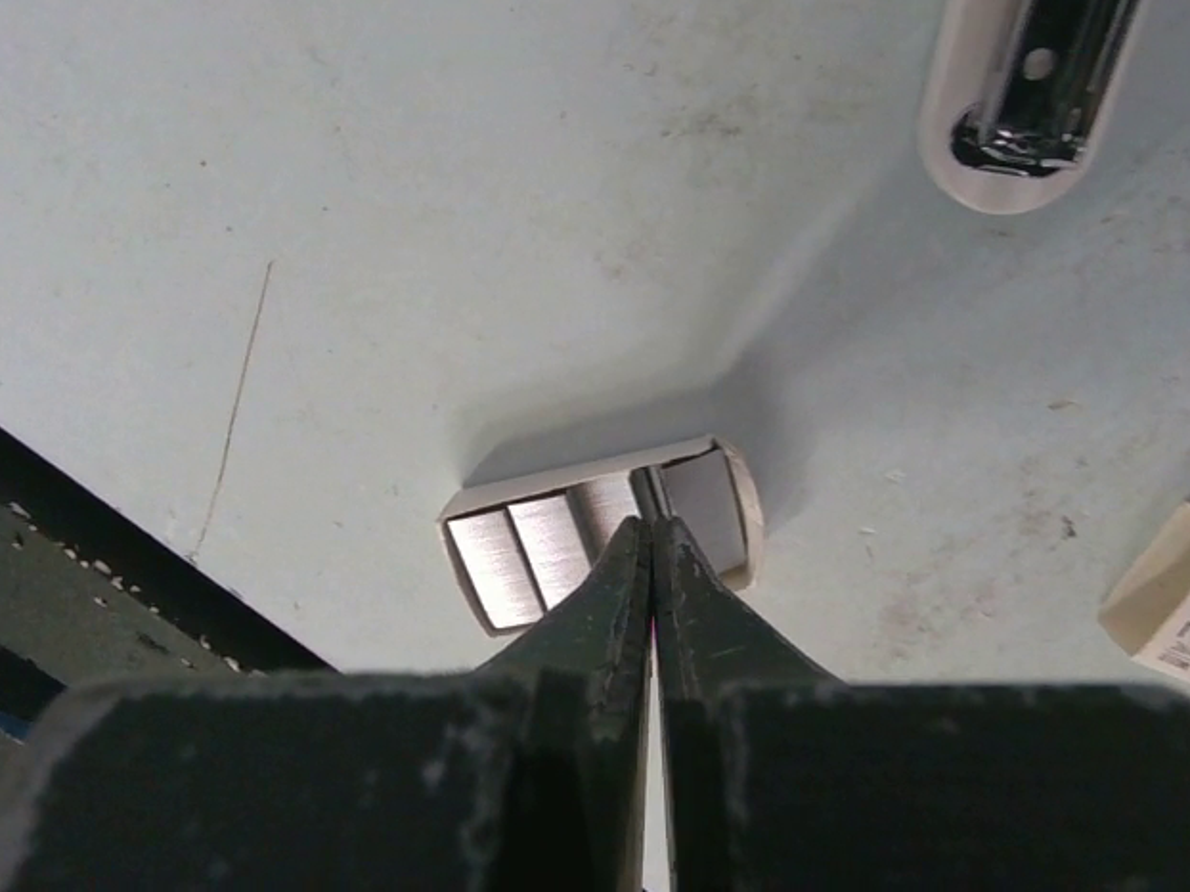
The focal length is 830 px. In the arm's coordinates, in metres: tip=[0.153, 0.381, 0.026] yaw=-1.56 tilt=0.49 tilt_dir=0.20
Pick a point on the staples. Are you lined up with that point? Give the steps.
Staples: at (525, 559)
Going straight down, the gripper lands at: (660, 481)
Gap right in the picture ≈ -0.024 m
Gap up in the picture ≈ -0.010 m
Picture right, in the arm's axes = (cos(yaw), sin(yaw)) = (cos(-1.56), sin(-1.56)) = (0.011, -1.000)
Picture up, in the arm's axes = (-sin(yaw), cos(yaw)) = (1.000, 0.011)
Move = gap right · picture right + gap up · picture up = -0.024 · (0.011, -1.000) + (-0.010) · (1.000, 0.011) = (-0.010, 0.024) m
New position = tip + move = (0.153, 0.381) + (-0.010, 0.024) = (0.143, 0.405) m
Length of the move = √((-0.010)² + 0.024²) = 0.026 m
Lined up (within 0.02 m)? 0.026 ≥ 0.02, so no
